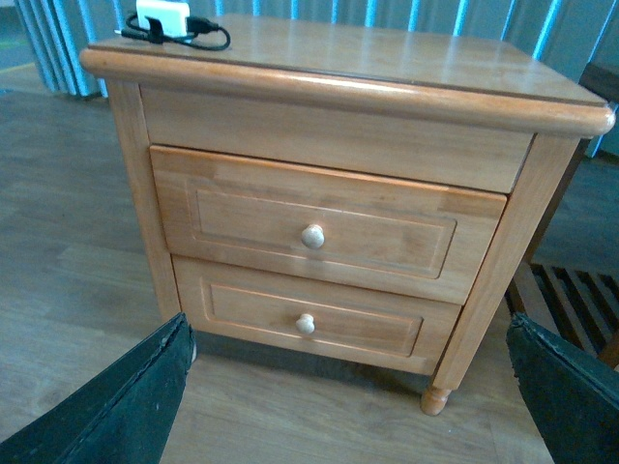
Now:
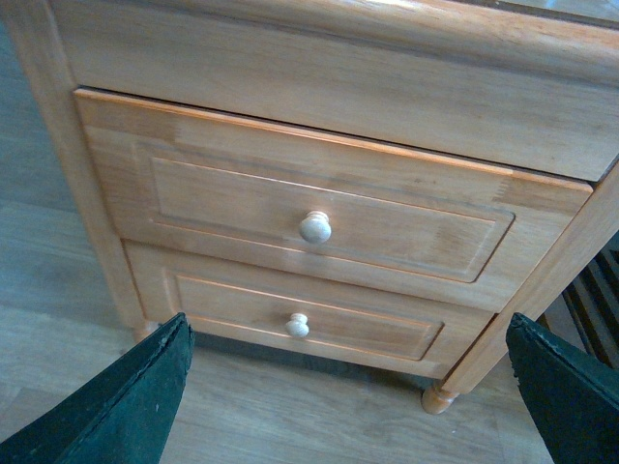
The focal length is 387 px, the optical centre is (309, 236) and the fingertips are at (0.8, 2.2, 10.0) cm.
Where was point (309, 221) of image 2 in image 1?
[307, 230]
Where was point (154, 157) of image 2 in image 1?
[199, 189]
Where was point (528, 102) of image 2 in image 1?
[447, 141]
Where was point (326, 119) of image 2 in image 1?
[315, 158]
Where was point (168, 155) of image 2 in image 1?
[209, 187]
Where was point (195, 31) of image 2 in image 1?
[230, 106]
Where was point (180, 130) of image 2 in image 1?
[218, 169]
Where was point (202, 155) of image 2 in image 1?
[232, 186]
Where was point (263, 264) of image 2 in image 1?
[276, 270]
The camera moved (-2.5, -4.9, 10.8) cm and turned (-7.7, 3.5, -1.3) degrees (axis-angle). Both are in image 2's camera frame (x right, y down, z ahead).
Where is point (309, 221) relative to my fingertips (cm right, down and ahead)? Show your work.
In image 1: (307, 230)
Lens distortion: small
Without the rotation = (307, 230) rotated by (7.7, -3.5, 1.3) degrees = (284, 177)
Shift in y = 177 - 221 = -44 px
Pixels from centre = 177 - 236 = -59 px
Depth = (focal length × move down - pixels from centre × move ahead) / shift = (387 × (-4.9) - (-59) × 10.8) / (-44) = (-1896.3 - (-637.2)) / (-44) = -1259.1 / (-44) = 28.6 cm
Right of the camera = (x - centre x) × depth / focal length = (309 - 309) × 28.6 / 387 = 0.0 cm
Down from the camera = (y - centre y) × depth / focal length = (221 - 236) × 28.6 / 387 = -1.1 cm
Offset = (right, down, depth) - fingertips = (0.0, -1.1, 28.6) - (0.8, 2.2, 10.0) = (-0.8, -3.3, 18.6) cm
Is that point where the fingertips would close? no
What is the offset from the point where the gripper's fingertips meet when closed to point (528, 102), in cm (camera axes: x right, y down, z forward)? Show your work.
In image 1: (447, 141)
Lens distortion: small
Without the rotation = (447, 141) rotated by (7.7, -3.5, 1.3) degrees = (429, 89)
Shift in x = 429 - 528 = -99 px
Pixels from centre = 429 - 309 = 120 px
Depth = (focal length × move right - pixels from centre × move ahead) / shift = (387 × (-2.5) - 120 × 10.8) / (-99) = (-967.5 - 1296) / (-99) = -2263.5 / (-99) = 22.9 cm
Right of the camera ≈ 13.1 cm
Down from the camera ≈ -8.0 cm
Offset = (right, down, depth) - fingertips = (13.1, -8.0, 22.9) - (0.8, 2.2, 10.0) = (12.3, -10.2, 12.9) cm
Is that point where the fingertips would close? no
